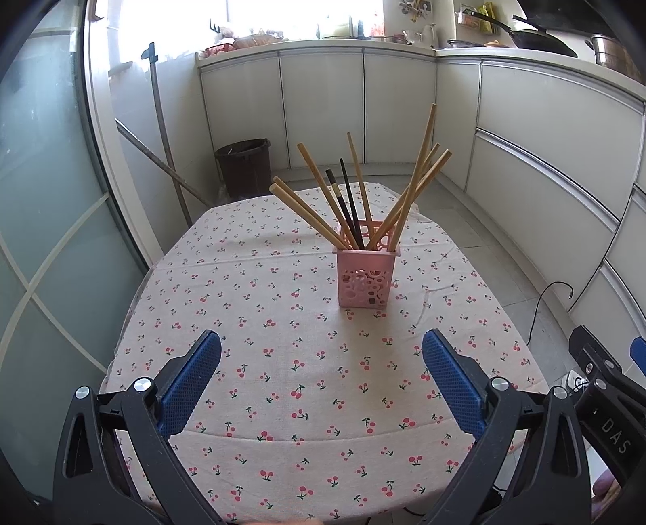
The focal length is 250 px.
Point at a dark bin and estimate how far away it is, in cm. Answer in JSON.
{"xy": [243, 161], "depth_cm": 94.0}
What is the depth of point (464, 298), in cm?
33.9
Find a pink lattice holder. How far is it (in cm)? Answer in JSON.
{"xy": [364, 274], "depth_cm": 30.2}
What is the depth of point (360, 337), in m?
0.308
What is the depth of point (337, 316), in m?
0.337
